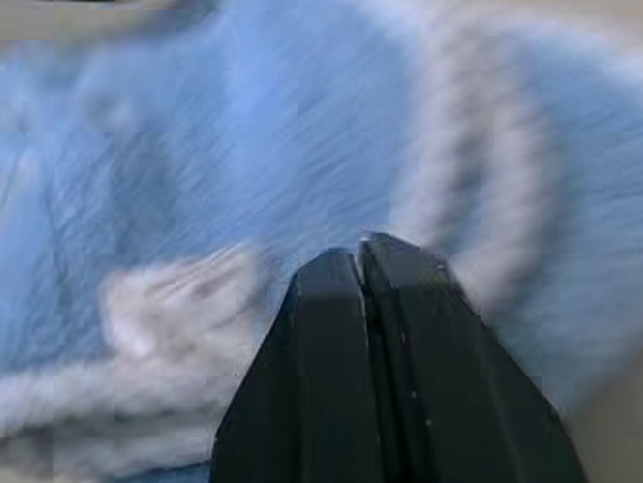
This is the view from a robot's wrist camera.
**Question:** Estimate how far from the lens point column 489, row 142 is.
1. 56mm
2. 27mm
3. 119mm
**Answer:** 3

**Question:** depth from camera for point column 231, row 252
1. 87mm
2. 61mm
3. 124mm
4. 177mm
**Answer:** 3

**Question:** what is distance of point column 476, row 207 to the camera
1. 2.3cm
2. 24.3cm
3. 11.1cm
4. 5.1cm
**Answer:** 3

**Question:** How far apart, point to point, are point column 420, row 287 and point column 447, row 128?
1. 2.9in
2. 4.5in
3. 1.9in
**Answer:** 3

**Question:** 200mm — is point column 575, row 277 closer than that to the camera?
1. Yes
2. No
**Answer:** 1

